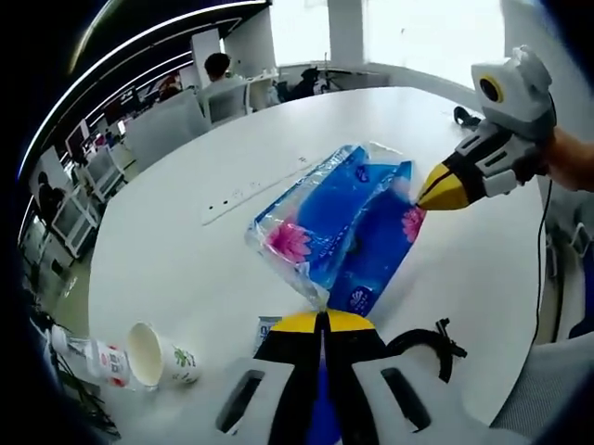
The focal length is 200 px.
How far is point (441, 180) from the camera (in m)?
0.149
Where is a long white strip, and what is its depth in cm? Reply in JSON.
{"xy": [255, 190], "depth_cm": 37.6}
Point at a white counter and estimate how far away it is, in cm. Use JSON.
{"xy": [176, 250], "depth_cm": 29.3}
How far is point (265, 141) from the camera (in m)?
0.529
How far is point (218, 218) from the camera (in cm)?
33.5
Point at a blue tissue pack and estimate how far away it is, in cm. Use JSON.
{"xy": [339, 227], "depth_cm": 14.5}
